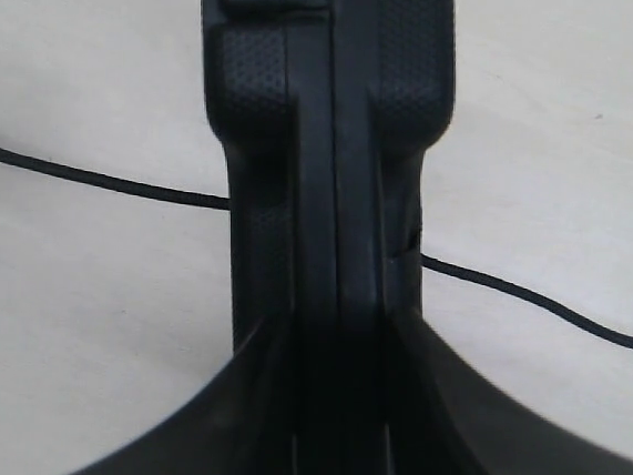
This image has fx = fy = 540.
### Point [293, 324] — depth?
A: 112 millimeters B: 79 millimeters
A

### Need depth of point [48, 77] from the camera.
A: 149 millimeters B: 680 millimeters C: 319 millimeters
C

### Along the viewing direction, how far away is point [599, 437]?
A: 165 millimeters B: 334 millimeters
B

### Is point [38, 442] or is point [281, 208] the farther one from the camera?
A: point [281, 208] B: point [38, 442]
B

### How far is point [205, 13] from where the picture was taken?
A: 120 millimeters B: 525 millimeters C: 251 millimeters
A

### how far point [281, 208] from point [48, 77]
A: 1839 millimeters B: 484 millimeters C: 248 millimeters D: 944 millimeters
C

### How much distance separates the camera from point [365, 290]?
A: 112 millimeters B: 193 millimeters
A

